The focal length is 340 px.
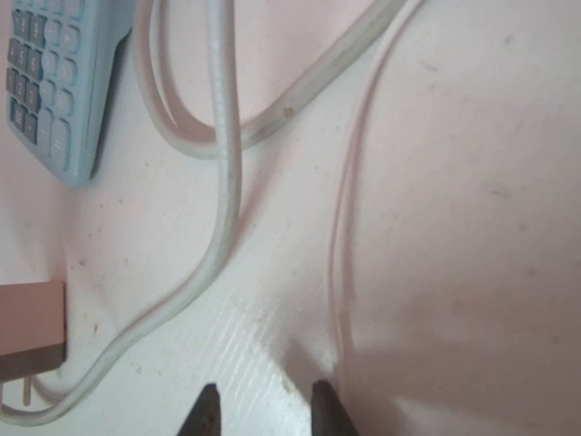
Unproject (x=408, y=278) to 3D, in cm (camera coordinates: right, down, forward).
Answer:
(3.0, 1.4, 9.1)

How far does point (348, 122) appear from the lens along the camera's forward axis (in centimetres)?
9.9

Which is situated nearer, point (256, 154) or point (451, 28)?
point (451, 28)

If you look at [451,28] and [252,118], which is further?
[252,118]

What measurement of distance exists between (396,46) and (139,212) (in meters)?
0.12

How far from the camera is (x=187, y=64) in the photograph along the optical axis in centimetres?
13.9

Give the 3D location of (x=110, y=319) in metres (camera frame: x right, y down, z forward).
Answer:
(-0.090, 0.046, 0.166)

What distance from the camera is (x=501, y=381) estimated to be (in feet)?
0.26

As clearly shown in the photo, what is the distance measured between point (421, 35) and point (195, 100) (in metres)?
0.09

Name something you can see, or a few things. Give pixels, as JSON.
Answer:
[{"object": "thick white cord", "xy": [225, 139]}]

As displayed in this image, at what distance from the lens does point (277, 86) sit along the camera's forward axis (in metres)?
0.11

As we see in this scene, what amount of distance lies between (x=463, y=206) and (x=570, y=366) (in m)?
0.04

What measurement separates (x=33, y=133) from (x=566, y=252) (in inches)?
9.61

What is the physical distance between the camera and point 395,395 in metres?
0.09

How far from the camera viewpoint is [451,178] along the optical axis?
0.279 feet

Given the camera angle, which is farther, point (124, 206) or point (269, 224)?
point (124, 206)

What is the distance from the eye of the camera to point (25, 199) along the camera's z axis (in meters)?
0.23

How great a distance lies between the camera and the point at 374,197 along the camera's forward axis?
0.313 ft
